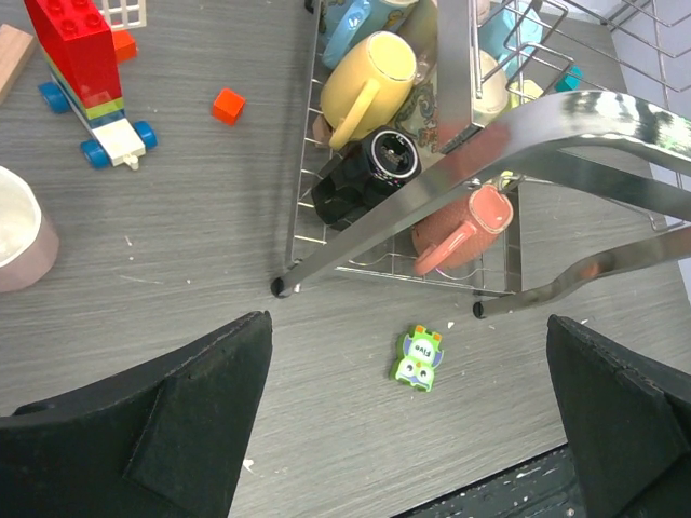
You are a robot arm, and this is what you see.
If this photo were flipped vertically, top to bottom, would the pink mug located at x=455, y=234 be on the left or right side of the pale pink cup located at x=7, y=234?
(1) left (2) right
(2)
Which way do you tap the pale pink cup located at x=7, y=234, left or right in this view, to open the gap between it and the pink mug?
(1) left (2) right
(1)
